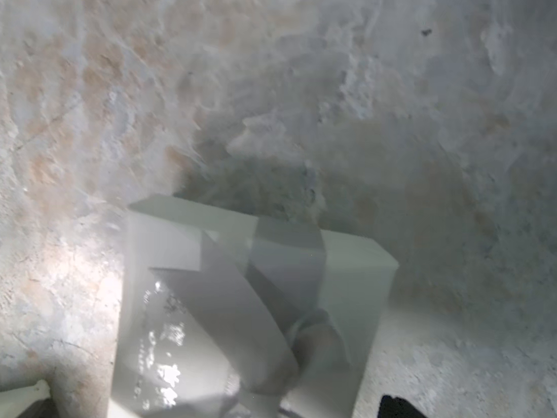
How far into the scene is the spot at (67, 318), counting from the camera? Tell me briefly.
Estimated at 13.1cm.

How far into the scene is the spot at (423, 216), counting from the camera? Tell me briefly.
Estimated at 12.9cm.

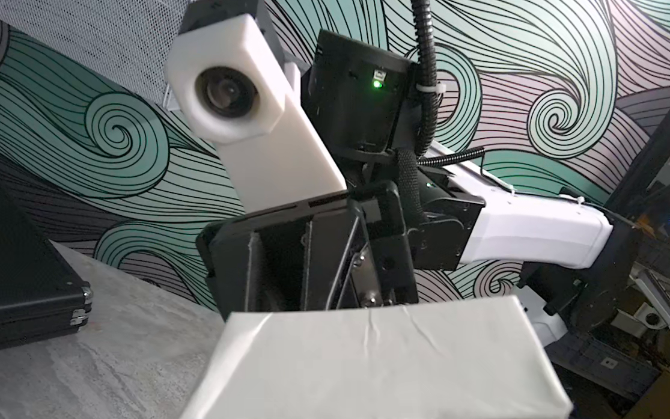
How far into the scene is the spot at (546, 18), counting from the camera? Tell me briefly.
Estimated at 62.1cm.

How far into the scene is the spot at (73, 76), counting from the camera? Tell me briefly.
Estimated at 70.2cm.

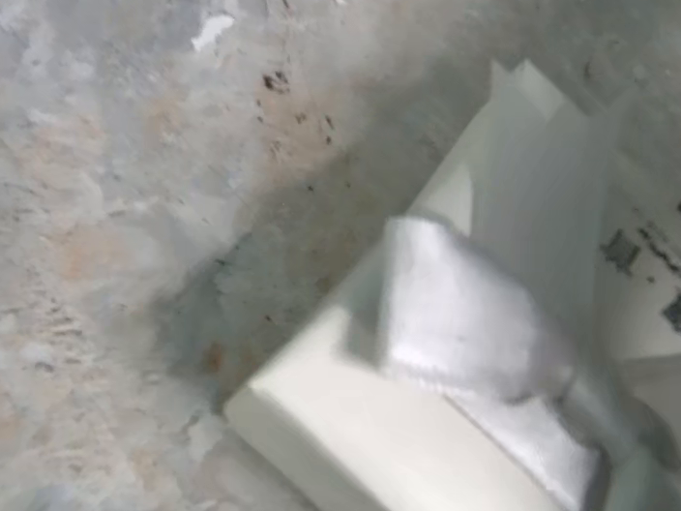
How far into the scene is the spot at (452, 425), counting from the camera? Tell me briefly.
Estimated at 9.2cm.

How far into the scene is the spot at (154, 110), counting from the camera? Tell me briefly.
Estimated at 13.0cm.

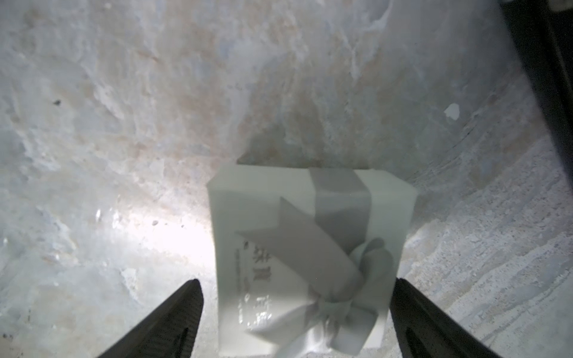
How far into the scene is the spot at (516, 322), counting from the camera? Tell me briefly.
Estimated at 14.9cm.

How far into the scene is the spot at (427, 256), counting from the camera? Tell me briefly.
Estimated at 12.6cm.

